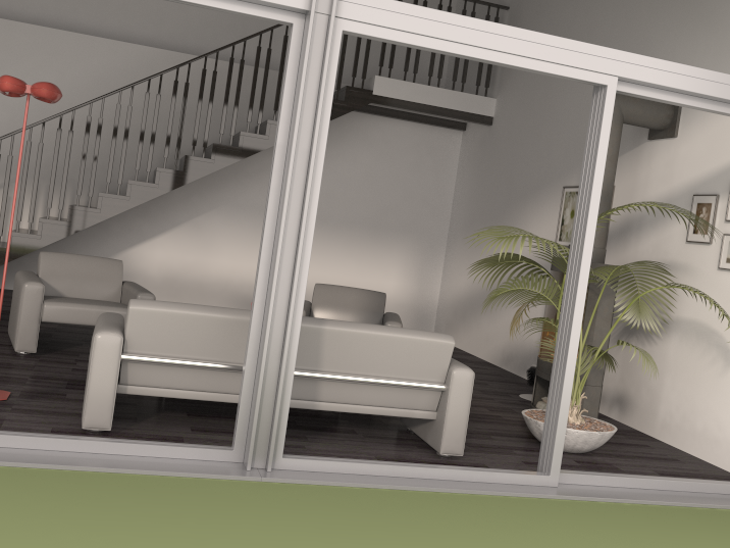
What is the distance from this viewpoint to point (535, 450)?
5.74m

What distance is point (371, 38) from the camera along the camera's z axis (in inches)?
174

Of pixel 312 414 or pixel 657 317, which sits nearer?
pixel 312 414

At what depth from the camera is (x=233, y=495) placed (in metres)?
3.99

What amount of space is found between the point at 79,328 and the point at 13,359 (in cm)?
188

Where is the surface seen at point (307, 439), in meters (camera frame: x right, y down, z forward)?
(-0.33, 0.94, 5.21)

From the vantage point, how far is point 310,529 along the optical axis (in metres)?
3.69

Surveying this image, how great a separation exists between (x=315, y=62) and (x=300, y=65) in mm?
78

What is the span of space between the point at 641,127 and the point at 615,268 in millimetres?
1472

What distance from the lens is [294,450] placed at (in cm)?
491

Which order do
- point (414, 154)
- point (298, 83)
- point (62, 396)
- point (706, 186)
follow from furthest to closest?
1. point (414, 154)
2. point (706, 186)
3. point (62, 396)
4. point (298, 83)

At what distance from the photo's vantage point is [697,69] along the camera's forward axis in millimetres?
4815

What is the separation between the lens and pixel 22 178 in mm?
9415

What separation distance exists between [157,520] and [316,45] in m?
2.25

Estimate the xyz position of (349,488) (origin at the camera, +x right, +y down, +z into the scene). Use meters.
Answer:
(-0.07, 1.02, 4.34)

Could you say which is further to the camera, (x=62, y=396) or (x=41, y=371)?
(x=41, y=371)

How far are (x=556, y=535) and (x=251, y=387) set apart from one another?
1586mm

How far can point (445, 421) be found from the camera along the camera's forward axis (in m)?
5.14

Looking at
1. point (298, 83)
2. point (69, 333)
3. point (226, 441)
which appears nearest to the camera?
point (298, 83)

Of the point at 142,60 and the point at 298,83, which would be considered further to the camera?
the point at 142,60

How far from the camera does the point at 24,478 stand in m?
3.85

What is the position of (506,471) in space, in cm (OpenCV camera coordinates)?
(74, 104, 475)

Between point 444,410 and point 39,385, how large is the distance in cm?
251
